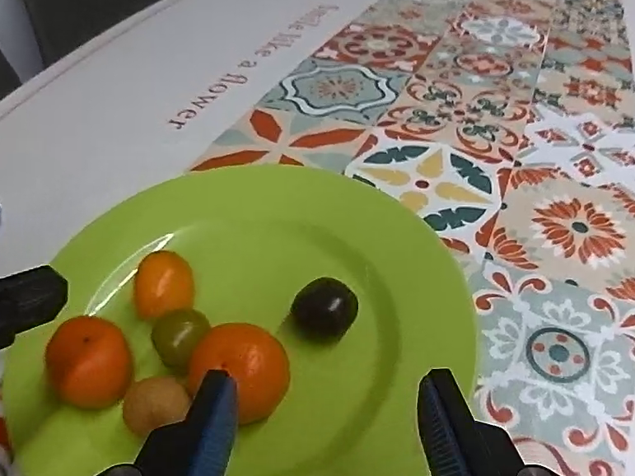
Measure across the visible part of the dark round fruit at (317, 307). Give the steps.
Actual size ≈ 2.6 cm
Opposite edges: (296, 294), (348, 328)
Size in the image = √((348 - 296)² + (328 - 294)²) = 62 px
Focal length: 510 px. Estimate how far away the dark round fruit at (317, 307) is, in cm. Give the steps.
Distance from the camera = focal length · actual size / size in the image = 510 · 2.6 / 62 = 21.4 cm
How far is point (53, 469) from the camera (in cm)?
16.8
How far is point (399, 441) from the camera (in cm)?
17.5
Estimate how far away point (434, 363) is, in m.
0.197
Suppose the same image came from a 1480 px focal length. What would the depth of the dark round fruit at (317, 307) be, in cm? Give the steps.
Distance from the camera = focal length · actual size / size in the image = 1480 · 2.6 / 62 = 62.1 cm
